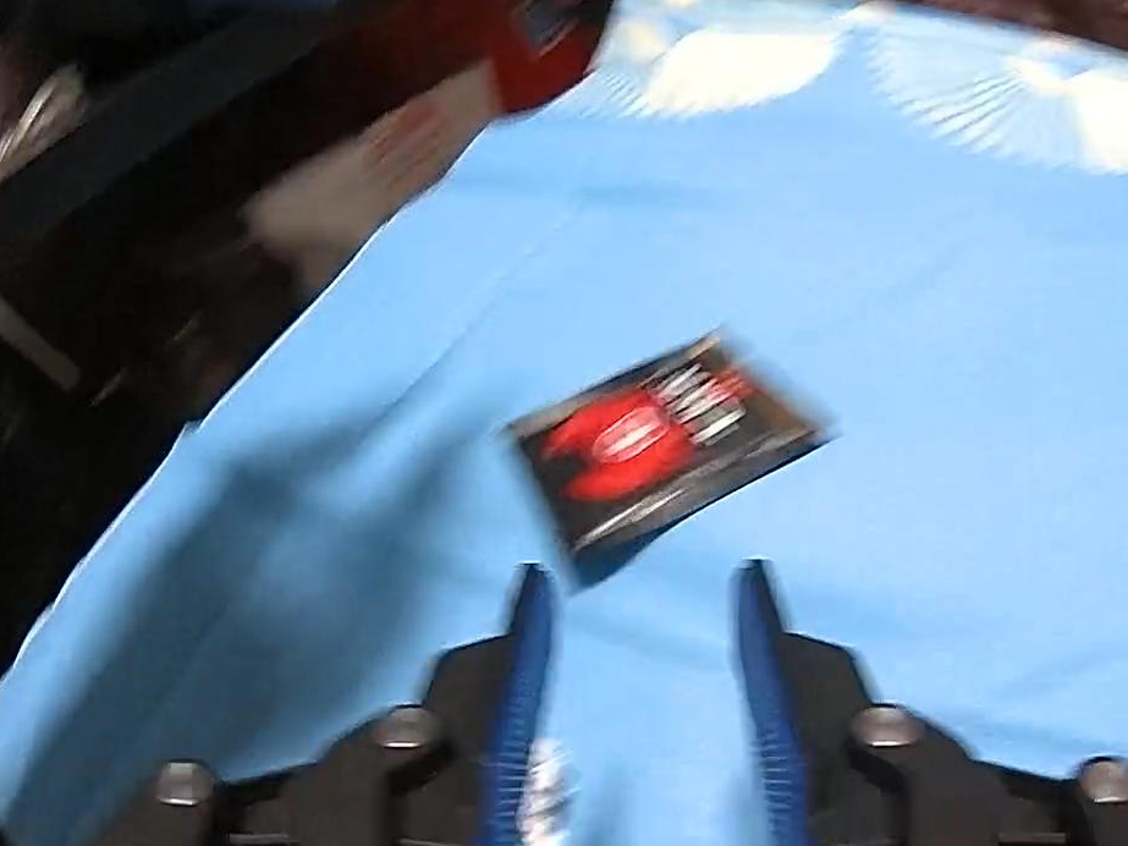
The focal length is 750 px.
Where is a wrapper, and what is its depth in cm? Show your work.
Position in the image: (666, 446)
Edges: (548, 507), (766, 382)
Apparent span = √((766 − 548)² + (507 − 382)²) = 251 px
True span ≈ 8.3 cm
Distance from the camera = focal length × true span / apparent span = 750 × 8.3 / 251 = 24.8 cm
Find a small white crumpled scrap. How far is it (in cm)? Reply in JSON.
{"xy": [548, 827], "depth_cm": 16.2}
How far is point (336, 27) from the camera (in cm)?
39.2
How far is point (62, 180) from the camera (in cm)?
27.2
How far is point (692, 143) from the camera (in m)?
0.414
